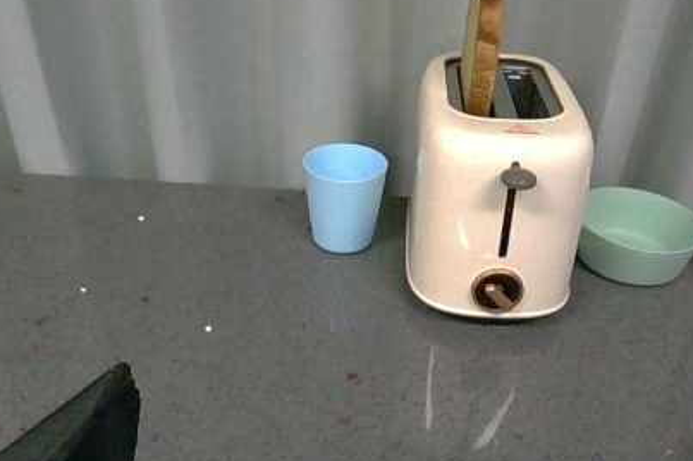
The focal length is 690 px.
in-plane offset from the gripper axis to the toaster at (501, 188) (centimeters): right by 9.3 and down by 13.8
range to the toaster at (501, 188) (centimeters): 48.4
